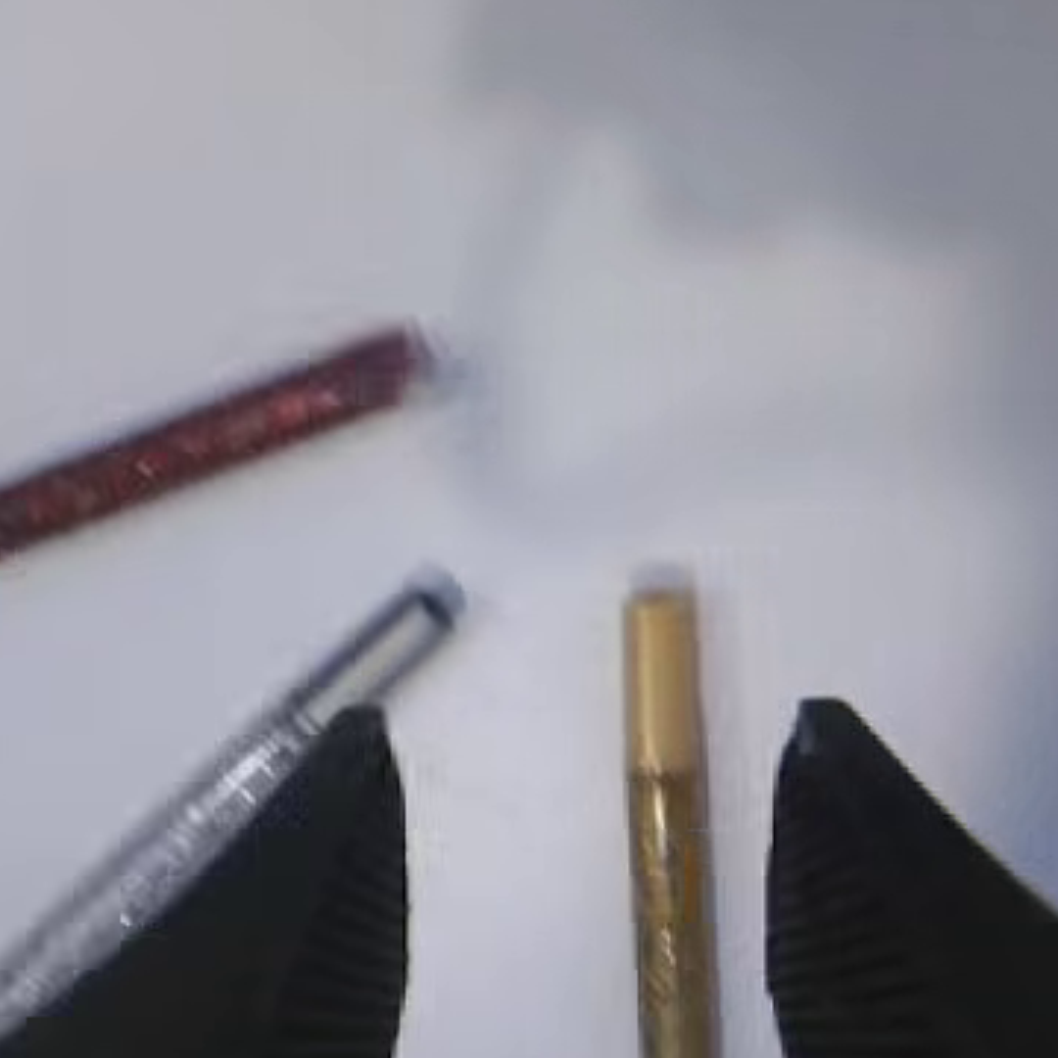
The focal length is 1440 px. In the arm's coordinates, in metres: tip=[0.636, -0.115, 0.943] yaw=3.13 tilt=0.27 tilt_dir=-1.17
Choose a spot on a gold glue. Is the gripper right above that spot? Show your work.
Gold glue: pixel (671, 912)
Where the gripper would land: (652, 437)
Offset right in the image ≈ 0.005 m
Offset up in the image ≈ -0.085 m
Image right, in the arm's axes = (cos(yaw), sin(yaw)) = (cos(3.13), sin(3.13)) = (-1.000, 0.012)
Image up, in the arm's axes = (-sin(yaw), cos(yaw)) = (-0.012, -1.000)
Move = offset right × image right + offset up × image up = 0.005 × (-1.000, 0.012) + (-0.085) × (-0.012, -1.000) = (-0.004, 0.085) m
New position = tip + move = (0.636, -0.115) + (-0.004, 0.085) = (0.632, -0.030) m
Length of the move = √((-0.004)² + 0.085²) = 0.085 m
Lined up (within 0.02 m)? 0.085 ≥ 0.02, so no
